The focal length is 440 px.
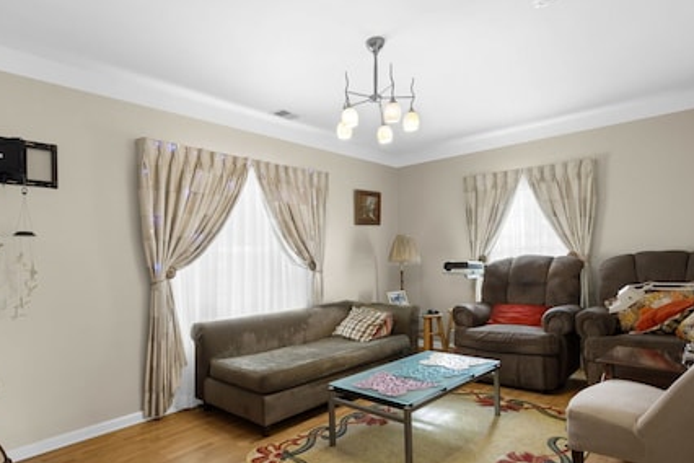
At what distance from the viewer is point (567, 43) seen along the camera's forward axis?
10.2 ft

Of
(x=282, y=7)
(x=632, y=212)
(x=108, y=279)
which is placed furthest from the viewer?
(x=632, y=212)

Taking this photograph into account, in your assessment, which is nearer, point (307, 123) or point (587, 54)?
point (587, 54)

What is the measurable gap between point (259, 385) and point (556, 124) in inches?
156

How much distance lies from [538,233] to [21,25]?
478 cm

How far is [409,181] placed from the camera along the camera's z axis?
5.99 metres

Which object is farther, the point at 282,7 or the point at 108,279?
the point at 108,279

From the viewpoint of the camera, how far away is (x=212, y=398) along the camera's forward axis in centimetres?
326

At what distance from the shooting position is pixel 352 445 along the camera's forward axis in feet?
9.00

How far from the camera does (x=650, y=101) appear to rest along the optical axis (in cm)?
430

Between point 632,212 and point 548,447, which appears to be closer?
point 548,447

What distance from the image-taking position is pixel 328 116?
4398 mm

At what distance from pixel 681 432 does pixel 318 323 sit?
2.95 meters

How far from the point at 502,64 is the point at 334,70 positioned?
122 cm

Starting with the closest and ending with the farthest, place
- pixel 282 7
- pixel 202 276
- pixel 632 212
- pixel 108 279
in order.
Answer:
pixel 282 7, pixel 108 279, pixel 202 276, pixel 632 212

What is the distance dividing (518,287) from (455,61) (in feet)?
8.13

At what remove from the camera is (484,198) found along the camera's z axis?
5219mm

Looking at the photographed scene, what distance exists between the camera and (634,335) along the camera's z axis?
3.52 m

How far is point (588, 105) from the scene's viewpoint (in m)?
4.38

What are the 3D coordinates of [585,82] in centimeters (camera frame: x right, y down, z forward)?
(192, -119, 381)

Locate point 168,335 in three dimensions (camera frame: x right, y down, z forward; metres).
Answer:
(-1.41, 0.82, 3.30)

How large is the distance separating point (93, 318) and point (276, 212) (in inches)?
75.2

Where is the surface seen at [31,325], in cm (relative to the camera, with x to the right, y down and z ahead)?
(-205, 61, 267)
